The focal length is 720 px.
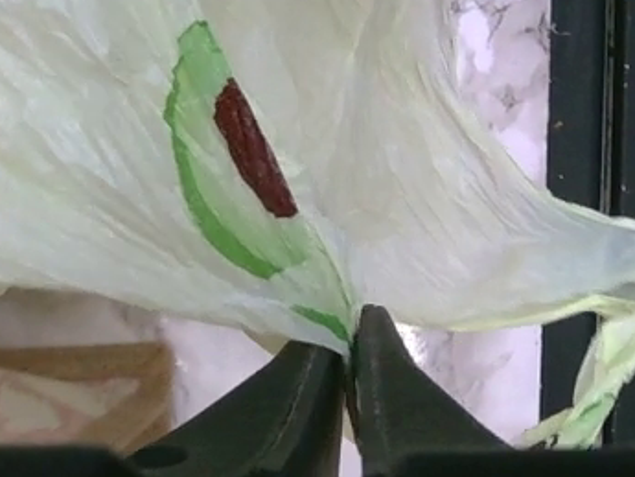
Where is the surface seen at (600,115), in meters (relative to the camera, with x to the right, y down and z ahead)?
(0.133, -0.058, 0.328)

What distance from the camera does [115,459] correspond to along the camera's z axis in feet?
0.113

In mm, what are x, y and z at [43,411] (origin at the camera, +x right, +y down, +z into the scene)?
(-79, 50, 216)

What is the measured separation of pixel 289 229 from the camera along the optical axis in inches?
5.69

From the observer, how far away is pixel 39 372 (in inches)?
11.68

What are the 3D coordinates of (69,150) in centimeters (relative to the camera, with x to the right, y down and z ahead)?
(-4.7, -1.7, 14.1)

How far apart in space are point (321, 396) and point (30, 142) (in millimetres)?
80

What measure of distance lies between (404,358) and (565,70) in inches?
9.94

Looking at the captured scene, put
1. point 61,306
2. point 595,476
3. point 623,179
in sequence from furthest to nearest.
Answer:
point 623,179 → point 61,306 → point 595,476

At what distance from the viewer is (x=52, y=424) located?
0.211 metres

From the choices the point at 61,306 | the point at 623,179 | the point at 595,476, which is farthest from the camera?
the point at 623,179

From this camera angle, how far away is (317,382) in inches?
3.99

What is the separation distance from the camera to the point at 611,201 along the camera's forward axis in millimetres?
333

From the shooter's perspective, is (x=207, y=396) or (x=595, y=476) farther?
(x=207, y=396)

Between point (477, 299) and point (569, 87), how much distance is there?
0.483 ft

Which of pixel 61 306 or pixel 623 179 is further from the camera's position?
pixel 623 179

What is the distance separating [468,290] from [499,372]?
0.388ft

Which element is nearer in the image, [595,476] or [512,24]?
[595,476]

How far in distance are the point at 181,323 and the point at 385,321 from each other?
0.189 m

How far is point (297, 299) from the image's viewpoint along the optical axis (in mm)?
142

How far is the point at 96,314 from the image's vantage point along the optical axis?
0.990ft

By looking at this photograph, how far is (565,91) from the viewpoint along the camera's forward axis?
324 millimetres

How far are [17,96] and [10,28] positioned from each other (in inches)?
0.54
